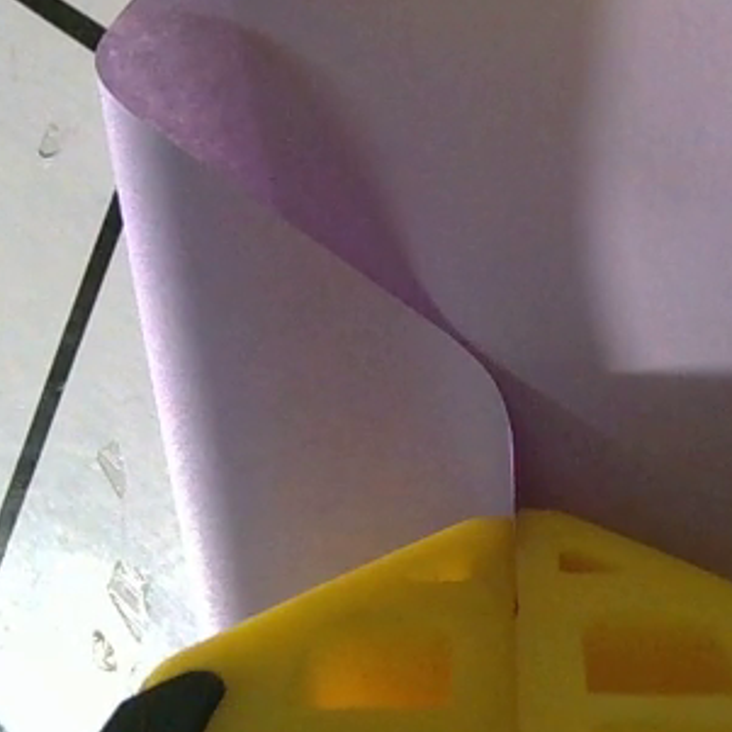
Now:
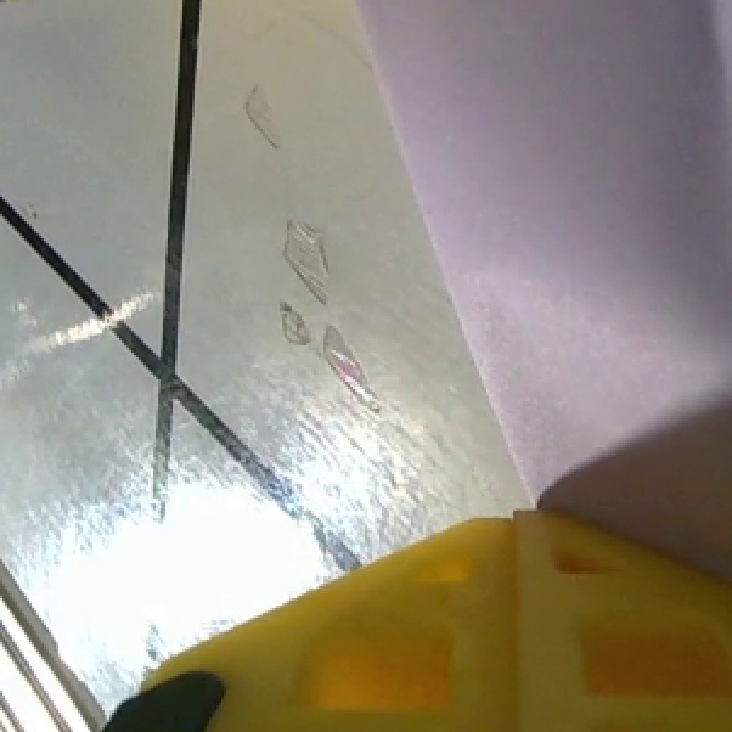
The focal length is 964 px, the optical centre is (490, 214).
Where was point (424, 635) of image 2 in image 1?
on the gripper
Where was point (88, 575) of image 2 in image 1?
out of view
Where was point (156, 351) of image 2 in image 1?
out of view
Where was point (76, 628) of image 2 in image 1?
out of view
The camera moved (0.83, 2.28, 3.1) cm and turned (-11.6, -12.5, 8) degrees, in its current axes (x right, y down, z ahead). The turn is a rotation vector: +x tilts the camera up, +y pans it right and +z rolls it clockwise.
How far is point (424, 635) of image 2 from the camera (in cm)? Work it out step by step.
In image 1: it moves with the camera, so can't triangulate
Depth ≈ 7.1 cm
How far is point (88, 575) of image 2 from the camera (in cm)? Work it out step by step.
In image 1: out of view, so can't triangulate
Depth ≈ 18.7 cm
